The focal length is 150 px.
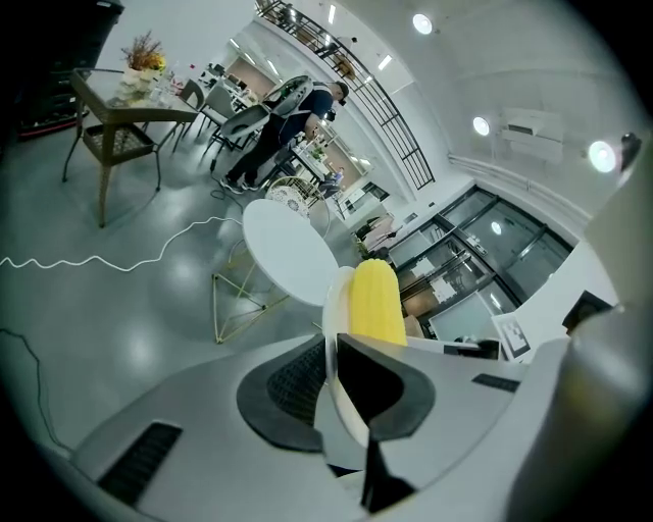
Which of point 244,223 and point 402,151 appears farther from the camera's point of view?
point 402,151

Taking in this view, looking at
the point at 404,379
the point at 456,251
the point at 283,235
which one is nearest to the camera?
the point at 404,379

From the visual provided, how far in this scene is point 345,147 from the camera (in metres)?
4.795

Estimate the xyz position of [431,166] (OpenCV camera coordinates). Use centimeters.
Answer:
(357.6, -325.6, 433.4)

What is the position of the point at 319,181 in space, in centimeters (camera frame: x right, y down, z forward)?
(-13.3, -116.8, 217.2)

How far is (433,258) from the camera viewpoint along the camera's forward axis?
371.5 centimetres

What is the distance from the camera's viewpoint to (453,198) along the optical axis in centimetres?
394.7

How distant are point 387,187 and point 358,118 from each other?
108.86 inches

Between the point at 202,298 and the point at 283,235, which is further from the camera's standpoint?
the point at 202,298

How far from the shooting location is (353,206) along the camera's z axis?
6042mm

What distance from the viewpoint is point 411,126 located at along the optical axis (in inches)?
138.38

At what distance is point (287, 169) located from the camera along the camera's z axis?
210.9 cm

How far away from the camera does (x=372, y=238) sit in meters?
4.682

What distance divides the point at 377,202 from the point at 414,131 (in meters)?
2.731

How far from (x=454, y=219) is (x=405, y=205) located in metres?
1.718

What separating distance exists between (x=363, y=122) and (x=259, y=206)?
195.55 inches

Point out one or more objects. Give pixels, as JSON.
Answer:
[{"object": "plate", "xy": [338, 307]}, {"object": "corn", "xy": [373, 302]}]

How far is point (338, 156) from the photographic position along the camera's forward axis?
499.8cm
